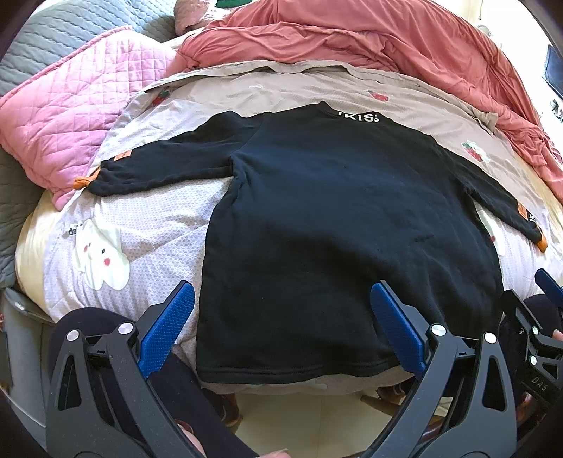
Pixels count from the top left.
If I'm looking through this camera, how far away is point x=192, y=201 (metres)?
0.266m

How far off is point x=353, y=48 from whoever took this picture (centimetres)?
50.2cm

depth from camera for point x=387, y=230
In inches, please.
9.1in

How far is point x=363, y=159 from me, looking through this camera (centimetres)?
31.0cm

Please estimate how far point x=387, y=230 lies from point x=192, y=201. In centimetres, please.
24.5cm

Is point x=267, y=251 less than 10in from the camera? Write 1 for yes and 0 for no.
1

